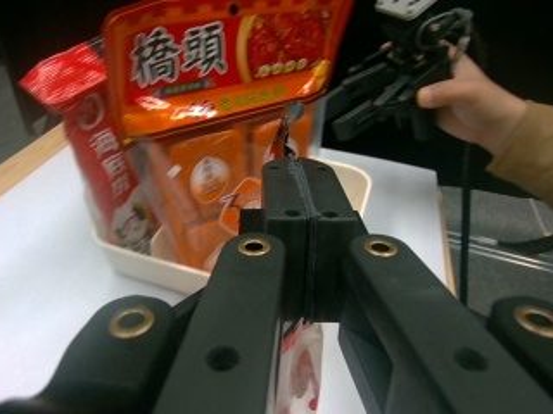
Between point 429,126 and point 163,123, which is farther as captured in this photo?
point 429,126

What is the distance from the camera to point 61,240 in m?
0.387

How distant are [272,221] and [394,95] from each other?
12.71 inches

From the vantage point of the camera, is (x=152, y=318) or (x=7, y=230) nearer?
(x=152, y=318)

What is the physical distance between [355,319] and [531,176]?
1.421ft

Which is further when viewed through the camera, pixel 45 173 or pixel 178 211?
pixel 45 173

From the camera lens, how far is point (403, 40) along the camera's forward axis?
0.374 m

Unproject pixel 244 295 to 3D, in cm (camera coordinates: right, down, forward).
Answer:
(-0.5, 1.5, 6.4)

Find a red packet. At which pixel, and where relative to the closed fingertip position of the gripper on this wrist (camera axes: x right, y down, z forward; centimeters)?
(99, 164), offset (-13.7, -2.7, 17.3)

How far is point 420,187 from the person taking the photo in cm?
50.5

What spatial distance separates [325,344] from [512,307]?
279mm

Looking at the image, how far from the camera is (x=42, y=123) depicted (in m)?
1.366

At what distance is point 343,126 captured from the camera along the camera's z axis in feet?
1.212

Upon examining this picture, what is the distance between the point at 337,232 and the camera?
0.286 feet

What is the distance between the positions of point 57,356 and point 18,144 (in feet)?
5.614

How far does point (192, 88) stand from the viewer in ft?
0.849

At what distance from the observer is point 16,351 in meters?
0.296

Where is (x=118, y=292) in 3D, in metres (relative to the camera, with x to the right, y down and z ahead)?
(-0.147, 0.080, 0.345)
